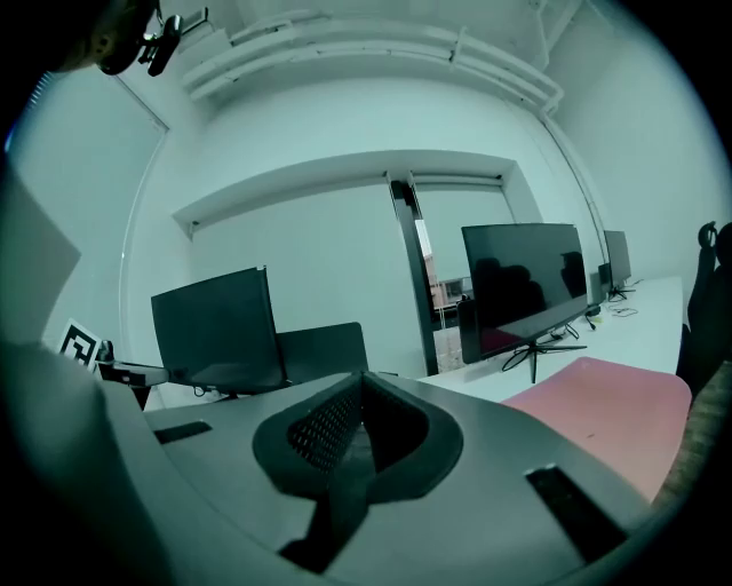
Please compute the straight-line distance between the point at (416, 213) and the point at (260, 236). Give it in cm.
85.2

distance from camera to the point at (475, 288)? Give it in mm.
404

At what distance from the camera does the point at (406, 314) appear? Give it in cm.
77.8

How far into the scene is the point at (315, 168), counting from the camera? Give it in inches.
29.1

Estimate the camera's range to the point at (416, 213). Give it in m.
0.889

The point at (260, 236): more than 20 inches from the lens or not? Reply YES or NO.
YES.

